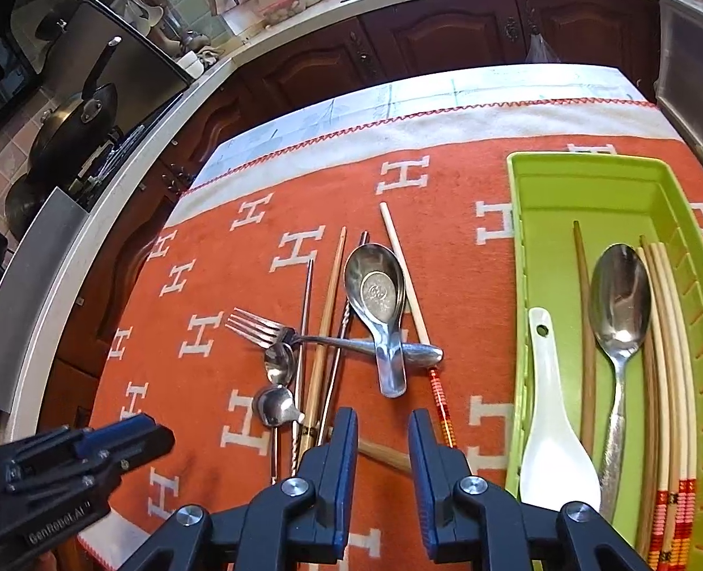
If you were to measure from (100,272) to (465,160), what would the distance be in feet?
1.760

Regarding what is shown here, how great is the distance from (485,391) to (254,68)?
0.960 m

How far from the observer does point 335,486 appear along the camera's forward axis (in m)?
0.074

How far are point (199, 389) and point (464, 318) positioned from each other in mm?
218

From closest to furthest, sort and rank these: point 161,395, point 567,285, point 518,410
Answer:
point 518,410
point 567,285
point 161,395

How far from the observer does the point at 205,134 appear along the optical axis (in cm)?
70.0

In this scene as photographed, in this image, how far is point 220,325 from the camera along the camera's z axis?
293mm

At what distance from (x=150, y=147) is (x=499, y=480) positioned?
70.5cm

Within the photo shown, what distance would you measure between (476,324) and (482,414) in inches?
2.17

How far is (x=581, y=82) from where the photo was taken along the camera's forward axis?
306 mm

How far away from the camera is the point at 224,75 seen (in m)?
0.727

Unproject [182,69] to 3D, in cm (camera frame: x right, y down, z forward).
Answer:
(-45.1, -58.2, 70.7)

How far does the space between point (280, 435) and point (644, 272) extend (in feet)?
0.804

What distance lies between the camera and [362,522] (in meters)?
0.158

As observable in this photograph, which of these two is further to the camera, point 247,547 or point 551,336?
point 551,336

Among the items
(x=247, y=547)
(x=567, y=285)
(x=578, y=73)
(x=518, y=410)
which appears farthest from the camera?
(x=578, y=73)

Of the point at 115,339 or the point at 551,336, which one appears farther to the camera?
the point at 115,339

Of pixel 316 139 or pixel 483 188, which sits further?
pixel 316 139

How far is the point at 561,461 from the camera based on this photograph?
126 millimetres

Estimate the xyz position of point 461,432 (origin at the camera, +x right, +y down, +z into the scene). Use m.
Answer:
(0.058, 0.077, 0.166)

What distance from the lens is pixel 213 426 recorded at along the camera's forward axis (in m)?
0.237

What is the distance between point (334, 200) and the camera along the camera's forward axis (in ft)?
1.048

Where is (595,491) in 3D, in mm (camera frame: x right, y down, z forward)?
(110, 90, 108)
